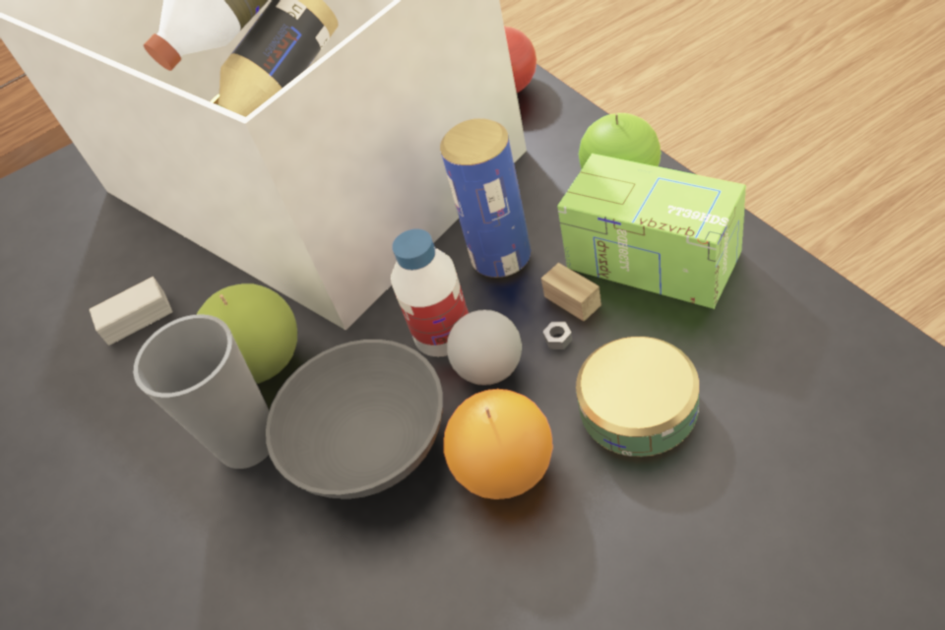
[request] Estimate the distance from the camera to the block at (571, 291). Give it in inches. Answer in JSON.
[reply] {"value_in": 26.4}
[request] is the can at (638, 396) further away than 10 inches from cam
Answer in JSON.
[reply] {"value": true}
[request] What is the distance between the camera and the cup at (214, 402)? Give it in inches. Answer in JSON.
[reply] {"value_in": 22.7}
